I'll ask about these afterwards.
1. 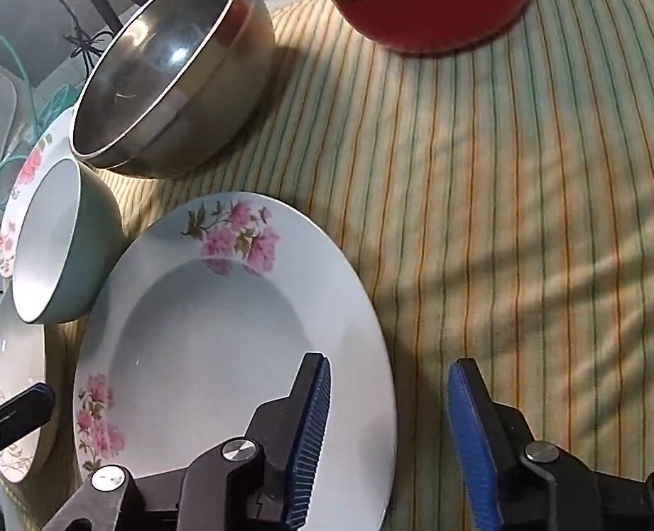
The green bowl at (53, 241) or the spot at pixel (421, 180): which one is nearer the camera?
The spot at pixel (421, 180).
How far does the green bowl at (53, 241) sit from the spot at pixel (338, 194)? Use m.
0.224 meters.
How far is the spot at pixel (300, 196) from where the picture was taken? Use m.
0.208 meters.
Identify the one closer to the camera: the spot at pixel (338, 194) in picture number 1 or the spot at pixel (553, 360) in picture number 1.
The spot at pixel (553, 360) in picture number 1.
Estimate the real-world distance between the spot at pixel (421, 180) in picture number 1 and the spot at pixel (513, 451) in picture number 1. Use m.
0.128 meters.
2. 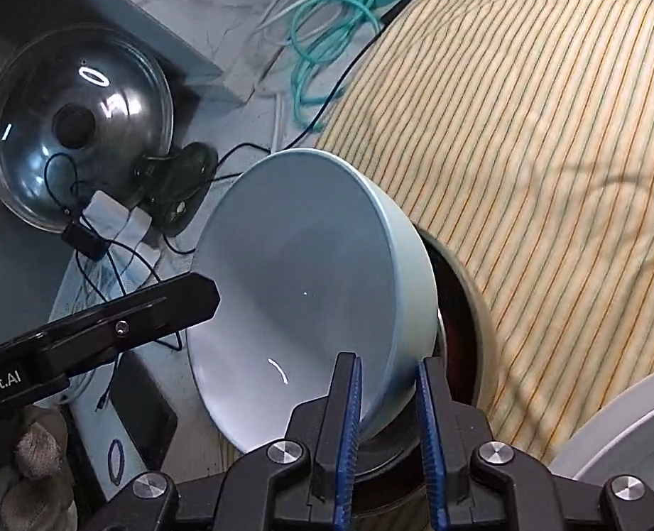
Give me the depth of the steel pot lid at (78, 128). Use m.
0.512 meters.
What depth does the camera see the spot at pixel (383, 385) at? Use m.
0.110 meters.
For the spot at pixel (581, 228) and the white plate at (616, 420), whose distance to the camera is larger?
The spot at pixel (581, 228).
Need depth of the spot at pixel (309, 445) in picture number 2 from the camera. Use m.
0.084 meters.
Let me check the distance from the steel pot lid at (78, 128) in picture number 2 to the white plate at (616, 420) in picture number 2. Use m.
0.642 meters.
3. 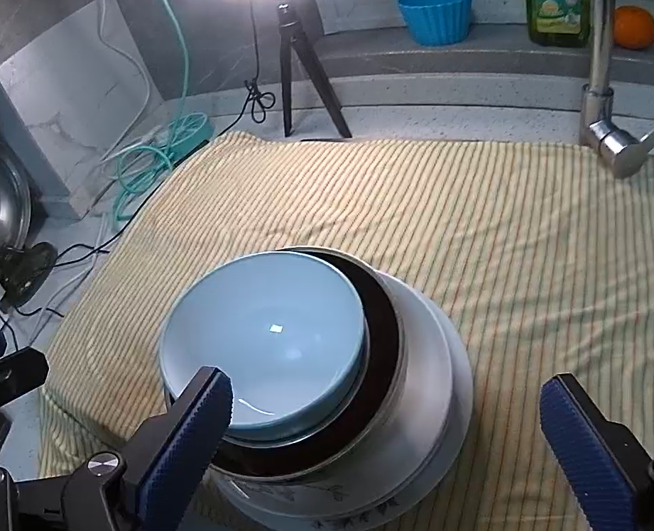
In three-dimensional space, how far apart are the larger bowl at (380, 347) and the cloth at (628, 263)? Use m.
0.244 meters.
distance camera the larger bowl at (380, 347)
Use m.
0.212 meters.
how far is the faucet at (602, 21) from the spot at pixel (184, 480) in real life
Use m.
0.448 meters.
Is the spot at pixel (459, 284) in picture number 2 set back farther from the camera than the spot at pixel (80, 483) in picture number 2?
No.
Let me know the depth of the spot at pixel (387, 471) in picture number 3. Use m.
0.222 meters.
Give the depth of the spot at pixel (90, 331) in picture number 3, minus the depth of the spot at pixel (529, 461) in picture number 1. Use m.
0.383 meters.
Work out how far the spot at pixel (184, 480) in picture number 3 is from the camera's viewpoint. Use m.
0.086 meters.
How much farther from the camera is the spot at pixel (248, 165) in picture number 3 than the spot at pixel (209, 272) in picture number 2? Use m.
0.384 meters.
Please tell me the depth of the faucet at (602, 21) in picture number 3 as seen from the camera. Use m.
0.300 meters.
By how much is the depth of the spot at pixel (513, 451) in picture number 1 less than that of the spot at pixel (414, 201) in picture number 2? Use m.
0.210 meters.
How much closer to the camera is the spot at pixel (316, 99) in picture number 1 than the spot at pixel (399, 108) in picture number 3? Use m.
0.397 meters.
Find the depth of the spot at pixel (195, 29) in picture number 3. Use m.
0.673 meters.
